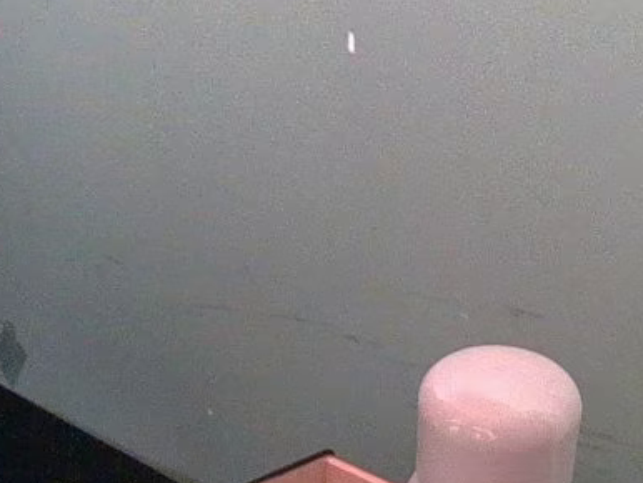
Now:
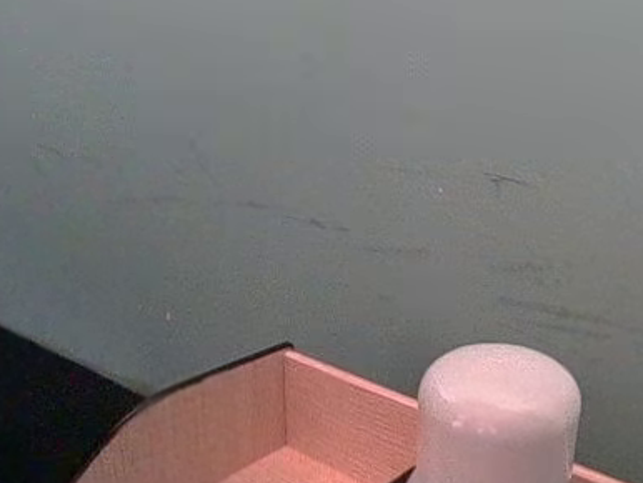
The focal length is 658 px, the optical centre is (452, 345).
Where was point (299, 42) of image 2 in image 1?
[347, 187]
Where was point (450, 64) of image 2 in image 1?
[478, 214]
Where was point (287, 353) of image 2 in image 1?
[328, 460]
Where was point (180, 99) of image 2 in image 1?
[238, 225]
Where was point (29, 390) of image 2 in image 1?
[74, 475]
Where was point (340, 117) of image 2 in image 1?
[380, 250]
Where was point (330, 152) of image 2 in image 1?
[370, 279]
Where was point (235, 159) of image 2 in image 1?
[284, 278]
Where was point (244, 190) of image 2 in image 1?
[289, 305]
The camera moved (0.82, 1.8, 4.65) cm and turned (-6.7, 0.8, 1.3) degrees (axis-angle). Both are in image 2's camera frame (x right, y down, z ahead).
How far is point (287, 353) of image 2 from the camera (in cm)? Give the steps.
In image 1: (328, 460)
Lens distortion: small
With the camera's turn undone = (328, 460) rotated by (6.7, -0.8, -1.3) degrees = (322, 385)
Disparity in x = 322 - 287 = 35 px
Pixels from centre = 322 - 452 = -130 px
Depth = (focal length * move right - pixels from centre * move ahead) / disparity = (658 * 0.82 - (-130) * 4.65) / 35 = (539.56 - (-604.5)) / 35 = 1144.06 / 35 = 32.7 cm
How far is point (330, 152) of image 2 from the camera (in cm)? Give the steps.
In image 1: (370, 279)
Lens distortion: small
With the camera's turn undone = (370, 279) rotated by (6.7, -0.8, -1.3) degrees = (357, 202)
Disparity in y = 202 - 152 = 50 px
Pixels from centre = 202 - 345 = -143 px
Depth = (focal length * move down - pixels from centre * move ahead) / disparity = (658 * 1.8 - (-143) * 4.65) / 50 = (1184.4 - (-664.95)) / 50 = 1849.35 / 50 = 37.0 cm
